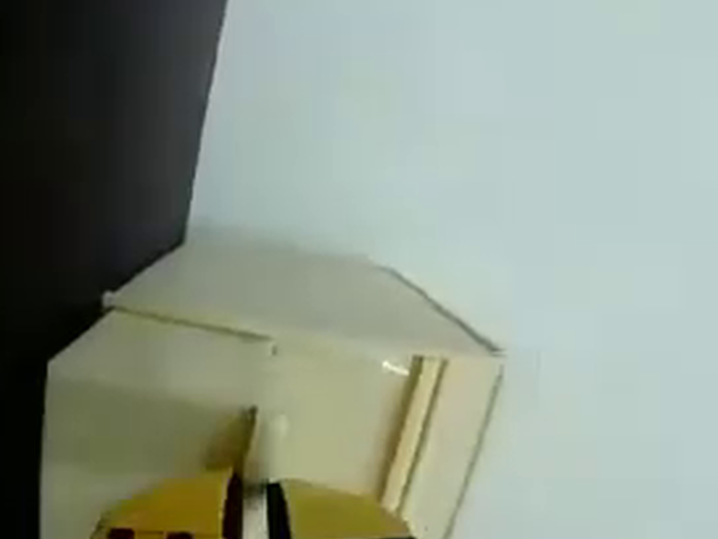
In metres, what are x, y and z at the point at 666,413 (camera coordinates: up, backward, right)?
(-0.091, -0.305, 0.195)

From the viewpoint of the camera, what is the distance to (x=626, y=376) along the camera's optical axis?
11.58 inches

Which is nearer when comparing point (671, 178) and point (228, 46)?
point (228, 46)

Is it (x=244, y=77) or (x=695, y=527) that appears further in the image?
(x=695, y=527)

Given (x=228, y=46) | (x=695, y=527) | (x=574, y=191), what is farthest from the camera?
(x=695, y=527)

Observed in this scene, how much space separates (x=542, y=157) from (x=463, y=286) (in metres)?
0.075

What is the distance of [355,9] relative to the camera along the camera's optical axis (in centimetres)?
24.0

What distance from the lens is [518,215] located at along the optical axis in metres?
0.267

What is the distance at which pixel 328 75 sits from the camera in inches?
9.58

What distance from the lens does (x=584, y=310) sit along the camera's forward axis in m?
0.282

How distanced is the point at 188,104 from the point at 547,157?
0.567ft

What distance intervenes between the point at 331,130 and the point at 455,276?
90 mm

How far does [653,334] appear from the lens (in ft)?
0.960

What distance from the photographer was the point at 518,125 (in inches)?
10.24

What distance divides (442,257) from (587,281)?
0.276 feet

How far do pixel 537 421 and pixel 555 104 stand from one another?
165mm

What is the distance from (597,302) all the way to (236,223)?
192 mm

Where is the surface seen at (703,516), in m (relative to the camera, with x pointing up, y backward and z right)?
(-0.186, -0.332, 0.265)

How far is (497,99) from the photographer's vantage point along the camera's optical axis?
257mm

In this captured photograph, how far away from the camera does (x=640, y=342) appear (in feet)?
0.957

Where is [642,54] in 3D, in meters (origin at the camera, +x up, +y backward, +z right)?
(0.113, -0.266, 0.162)

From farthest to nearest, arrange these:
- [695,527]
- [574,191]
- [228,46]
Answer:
[695,527] > [574,191] > [228,46]

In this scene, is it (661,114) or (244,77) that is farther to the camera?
(661,114)
